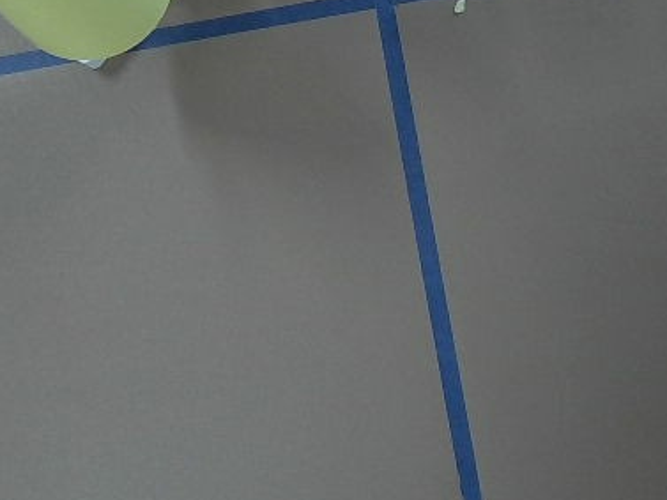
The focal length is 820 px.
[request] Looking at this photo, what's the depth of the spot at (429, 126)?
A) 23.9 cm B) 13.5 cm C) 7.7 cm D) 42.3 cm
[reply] D)
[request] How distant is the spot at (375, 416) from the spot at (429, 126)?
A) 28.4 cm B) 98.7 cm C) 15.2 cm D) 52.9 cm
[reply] C)
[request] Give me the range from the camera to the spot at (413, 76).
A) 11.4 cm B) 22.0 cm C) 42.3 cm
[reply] C)
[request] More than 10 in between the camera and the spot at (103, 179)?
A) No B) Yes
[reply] B)
